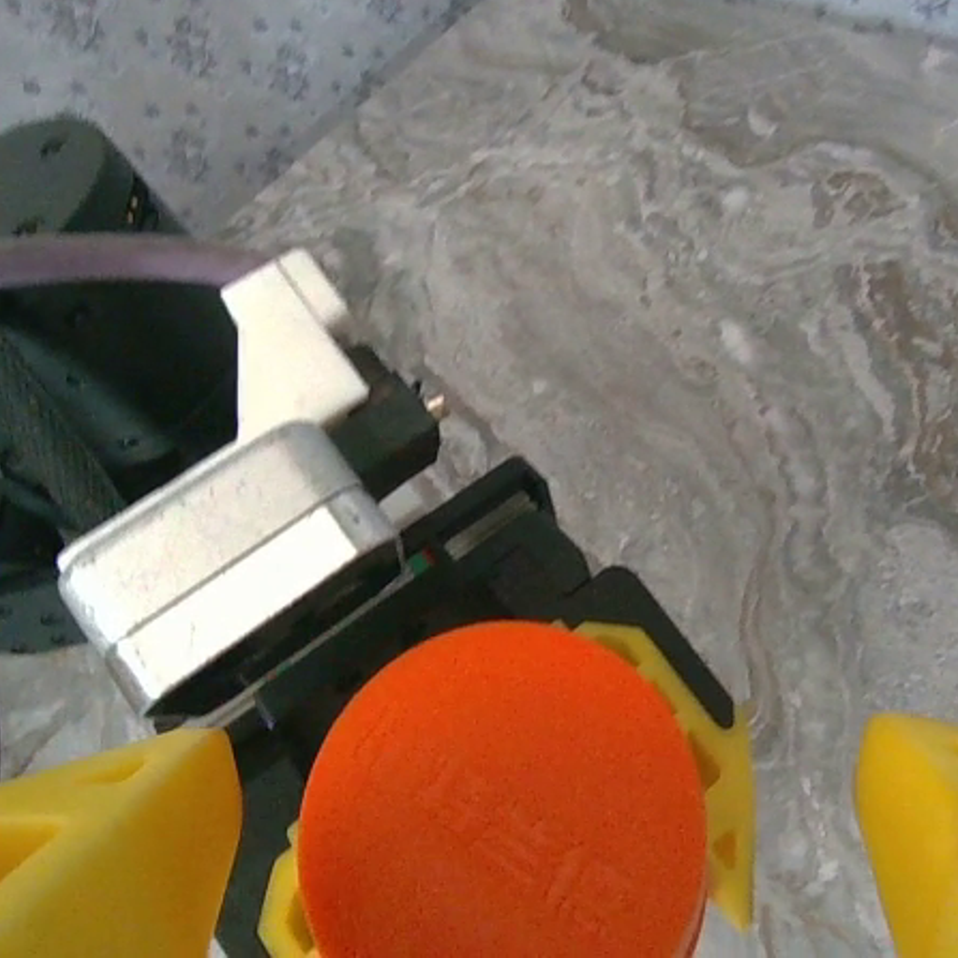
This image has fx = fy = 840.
the depth at the orange cap?
Answer: 4 inches
